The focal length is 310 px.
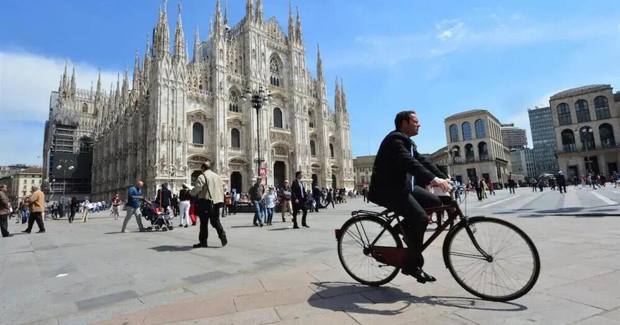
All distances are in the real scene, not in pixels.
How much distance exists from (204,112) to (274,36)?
15586 millimetres

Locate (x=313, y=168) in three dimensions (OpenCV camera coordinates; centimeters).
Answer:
(44, 71, 3928)

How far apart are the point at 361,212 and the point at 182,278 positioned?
2.24 m

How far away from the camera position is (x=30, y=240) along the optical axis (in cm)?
815

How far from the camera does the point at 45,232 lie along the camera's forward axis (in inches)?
432

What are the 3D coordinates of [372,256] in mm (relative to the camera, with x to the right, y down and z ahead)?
(606, 916, 2992)

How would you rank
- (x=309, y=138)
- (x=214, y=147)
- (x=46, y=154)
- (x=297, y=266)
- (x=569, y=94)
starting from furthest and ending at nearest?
(x=46, y=154) > (x=569, y=94) > (x=309, y=138) > (x=214, y=147) > (x=297, y=266)

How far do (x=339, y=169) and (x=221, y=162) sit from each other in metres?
17.6

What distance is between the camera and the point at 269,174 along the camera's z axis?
33.2 m

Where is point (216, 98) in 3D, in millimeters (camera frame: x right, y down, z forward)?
(-9314, -6374, 30734)

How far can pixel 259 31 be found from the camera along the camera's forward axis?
119 ft

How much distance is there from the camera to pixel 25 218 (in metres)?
21.4

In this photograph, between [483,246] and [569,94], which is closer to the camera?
[483,246]

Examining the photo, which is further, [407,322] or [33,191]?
[33,191]

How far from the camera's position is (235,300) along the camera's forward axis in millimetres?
2686

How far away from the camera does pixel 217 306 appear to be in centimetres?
257

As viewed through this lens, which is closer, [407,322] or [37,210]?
[407,322]

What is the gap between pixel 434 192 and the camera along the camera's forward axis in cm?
427

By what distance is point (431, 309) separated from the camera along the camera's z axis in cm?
232

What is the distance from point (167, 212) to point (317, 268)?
8000mm

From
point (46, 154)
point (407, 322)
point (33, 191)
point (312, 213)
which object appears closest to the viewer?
point (407, 322)

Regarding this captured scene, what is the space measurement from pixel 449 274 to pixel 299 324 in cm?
195

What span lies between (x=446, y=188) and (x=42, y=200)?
1219cm
